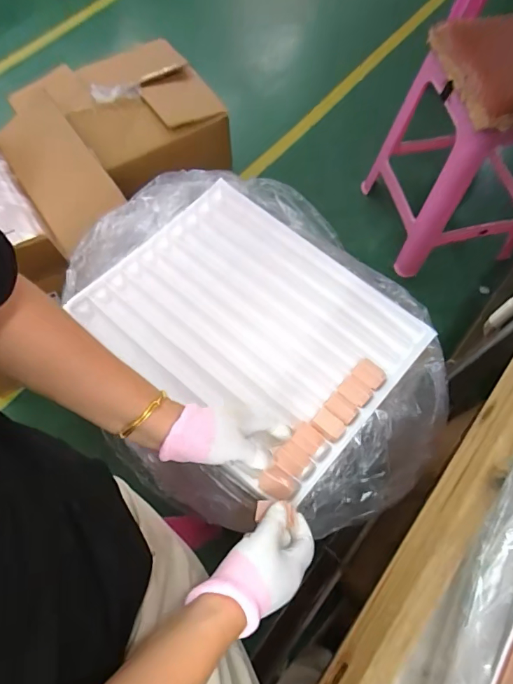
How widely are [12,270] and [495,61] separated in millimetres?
934

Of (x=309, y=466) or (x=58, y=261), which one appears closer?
(x=309, y=466)

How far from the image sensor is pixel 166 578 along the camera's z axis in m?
0.378

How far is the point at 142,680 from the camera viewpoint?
27.3 cm

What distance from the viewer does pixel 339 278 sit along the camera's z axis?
0.593 metres

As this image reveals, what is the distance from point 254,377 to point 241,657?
11.74 inches

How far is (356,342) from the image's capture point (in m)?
0.552

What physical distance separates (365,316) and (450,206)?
0.601 m

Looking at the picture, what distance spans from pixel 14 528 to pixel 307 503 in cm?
32.9

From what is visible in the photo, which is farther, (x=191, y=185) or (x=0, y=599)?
(x=191, y=185)

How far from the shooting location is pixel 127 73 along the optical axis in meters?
1.073

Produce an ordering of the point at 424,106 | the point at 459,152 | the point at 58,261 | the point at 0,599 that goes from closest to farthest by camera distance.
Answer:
the point at 0,599, the point at 58,261, the point at 459,152, the point at 424,106

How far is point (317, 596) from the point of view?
2.406 feet

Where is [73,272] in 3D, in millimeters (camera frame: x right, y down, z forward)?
(-274, -103, 647)

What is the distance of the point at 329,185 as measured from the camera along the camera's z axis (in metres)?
1.511

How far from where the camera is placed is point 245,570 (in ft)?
1.073

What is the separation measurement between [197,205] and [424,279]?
85.5cm

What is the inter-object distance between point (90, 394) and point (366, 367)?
1.042 ft

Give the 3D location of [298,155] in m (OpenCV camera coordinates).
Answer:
(0.150, -0.647, 1.489)

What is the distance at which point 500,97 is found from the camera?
2.570 ft

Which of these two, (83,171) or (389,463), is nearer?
(389,463)

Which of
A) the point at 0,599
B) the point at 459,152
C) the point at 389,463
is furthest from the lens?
the point at 459,152

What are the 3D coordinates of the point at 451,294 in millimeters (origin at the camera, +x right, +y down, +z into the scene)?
(575, -139, 1212)
